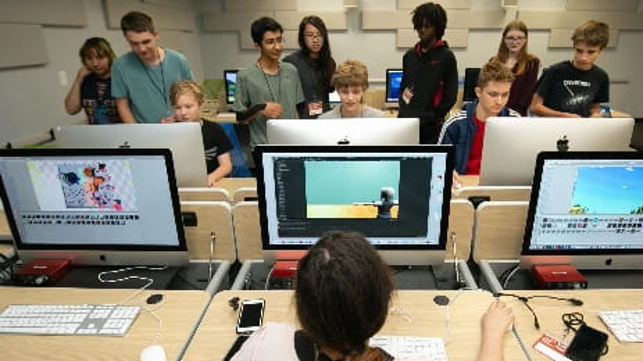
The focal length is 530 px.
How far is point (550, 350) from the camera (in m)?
1.50
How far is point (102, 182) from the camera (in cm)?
170.6
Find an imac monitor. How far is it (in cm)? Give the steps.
Location: (357, 199)
Opposite edges: (259, 192), (449, 203)
Span in the image = √((449 - 259)² + (203 - 192)²) = 190 px
Physical span ≈ 60.6 cm
Distance = focal length × physical span / span in the image = 530 × 60.6 / 190 = 169.0 cm
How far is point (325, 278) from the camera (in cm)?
103.7
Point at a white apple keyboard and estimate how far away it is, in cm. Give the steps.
Location: (413, 347)
Opposite edges: (370, 339), (445, 353)
Span in the image = √((445 - 370)² + (353 - 339)²) = 76 px
Physical span ≈ 21.6 cm
Distance = focal length × physical span / span in the image = 530 × 21.6 / 76 = 150.6 cm
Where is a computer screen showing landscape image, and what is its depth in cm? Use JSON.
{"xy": [621, 208], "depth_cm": 171.5}
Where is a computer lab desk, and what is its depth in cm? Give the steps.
Location: (420, 324)
Opposite edges: (184, 357), (522, 354)
Span in the image = √((522 - 184)² + (357 - 354)²) = 338 px
Physical span ≈ 96.3 cm
Distance = focal length × physical span / span in the image = 530 × 96.3 / 338 = 151.0 cm
